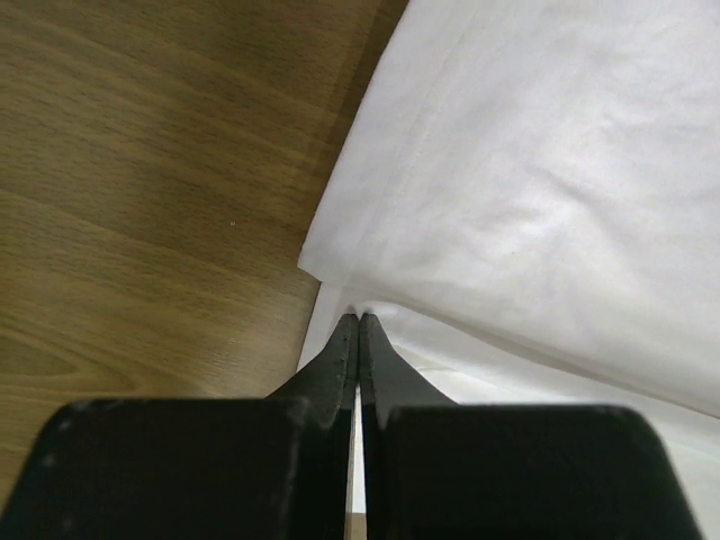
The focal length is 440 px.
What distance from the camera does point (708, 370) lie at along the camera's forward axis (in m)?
0.200

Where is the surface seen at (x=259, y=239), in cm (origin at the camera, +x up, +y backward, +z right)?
(1.0, -16.2, -3.8)

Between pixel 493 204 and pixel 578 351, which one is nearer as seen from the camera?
pixel 493 204

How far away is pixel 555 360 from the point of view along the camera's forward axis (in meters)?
0.192

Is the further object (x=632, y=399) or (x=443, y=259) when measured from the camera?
(x=632, y=399)

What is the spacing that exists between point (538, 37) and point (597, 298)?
106 millimetres

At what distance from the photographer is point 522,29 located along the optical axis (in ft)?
0.460

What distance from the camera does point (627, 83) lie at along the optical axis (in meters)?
0.150

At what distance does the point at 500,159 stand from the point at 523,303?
60mm

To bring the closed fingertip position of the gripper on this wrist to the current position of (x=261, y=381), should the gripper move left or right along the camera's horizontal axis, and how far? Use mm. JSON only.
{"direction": "left", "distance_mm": 41}

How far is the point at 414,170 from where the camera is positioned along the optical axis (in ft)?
0.511

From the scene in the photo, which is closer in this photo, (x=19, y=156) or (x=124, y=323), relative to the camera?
(x=19, y=156)

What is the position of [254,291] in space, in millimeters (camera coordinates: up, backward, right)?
(-10, -170, -42)

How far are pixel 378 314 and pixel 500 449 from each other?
14.4cm

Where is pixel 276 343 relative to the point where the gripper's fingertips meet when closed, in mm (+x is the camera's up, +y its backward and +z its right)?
(-14, -31, -33)

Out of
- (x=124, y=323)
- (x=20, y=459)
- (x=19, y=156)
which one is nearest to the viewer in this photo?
(x=19, y=156)

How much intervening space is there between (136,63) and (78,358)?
0.116 meters

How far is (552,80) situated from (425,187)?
0.055 meters

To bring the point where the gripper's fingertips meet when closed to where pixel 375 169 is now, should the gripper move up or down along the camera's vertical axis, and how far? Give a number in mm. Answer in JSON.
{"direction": "up", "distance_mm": 52}

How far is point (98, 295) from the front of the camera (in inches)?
6.45

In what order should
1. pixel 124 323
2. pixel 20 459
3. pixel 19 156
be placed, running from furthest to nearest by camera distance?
1. pixel 20 459
2. pixel 124 323
3. pixel 19 156

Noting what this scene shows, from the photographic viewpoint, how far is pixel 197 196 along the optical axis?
154mm

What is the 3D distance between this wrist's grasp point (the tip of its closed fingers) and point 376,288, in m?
0.025

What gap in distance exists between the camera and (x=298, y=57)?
140 millimetres

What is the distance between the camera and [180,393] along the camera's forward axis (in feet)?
0.608

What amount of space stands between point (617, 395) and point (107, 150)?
0.236 metres

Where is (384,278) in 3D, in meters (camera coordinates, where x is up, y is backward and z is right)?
(-0.005, -0.169, 0.009)
